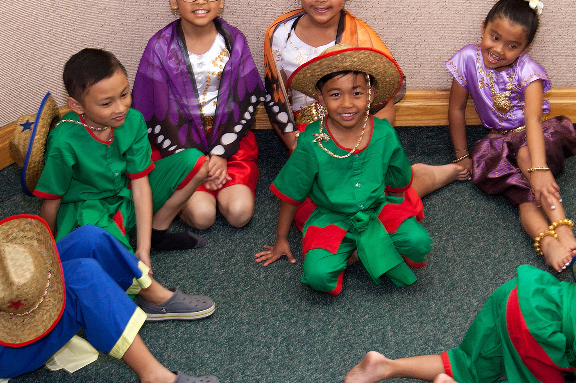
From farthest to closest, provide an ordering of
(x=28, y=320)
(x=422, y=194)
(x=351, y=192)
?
(x=422, y=194) > (x=351, y=192) > (x=28, y=320)

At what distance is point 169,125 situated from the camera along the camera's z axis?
2656 millimetres

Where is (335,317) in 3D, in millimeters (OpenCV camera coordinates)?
(148, 391, 2253)

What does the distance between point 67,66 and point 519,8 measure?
1573mm

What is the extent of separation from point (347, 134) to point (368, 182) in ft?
0.56

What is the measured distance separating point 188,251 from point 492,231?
108 cm

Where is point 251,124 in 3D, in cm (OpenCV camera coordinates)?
(-14, -25, 274)

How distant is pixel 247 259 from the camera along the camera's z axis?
249cm

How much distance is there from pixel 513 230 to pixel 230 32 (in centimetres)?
125

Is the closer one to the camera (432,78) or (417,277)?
(417,277)

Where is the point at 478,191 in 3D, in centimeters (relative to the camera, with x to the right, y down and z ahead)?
(74, 0, 278)

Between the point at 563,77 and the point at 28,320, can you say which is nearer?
the point at 28,320

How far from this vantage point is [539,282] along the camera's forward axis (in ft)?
6.03

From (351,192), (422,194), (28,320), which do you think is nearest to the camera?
(28,320)

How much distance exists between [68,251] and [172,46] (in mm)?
924

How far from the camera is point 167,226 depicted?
257cm

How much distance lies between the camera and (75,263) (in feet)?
6.38

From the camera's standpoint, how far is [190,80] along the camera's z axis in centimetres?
264

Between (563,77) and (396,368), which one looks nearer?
(396,368)

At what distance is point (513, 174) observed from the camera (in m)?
2.67

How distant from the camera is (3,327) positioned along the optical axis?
6.16ft

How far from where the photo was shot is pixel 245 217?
260 cm

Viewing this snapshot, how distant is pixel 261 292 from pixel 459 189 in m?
0.93
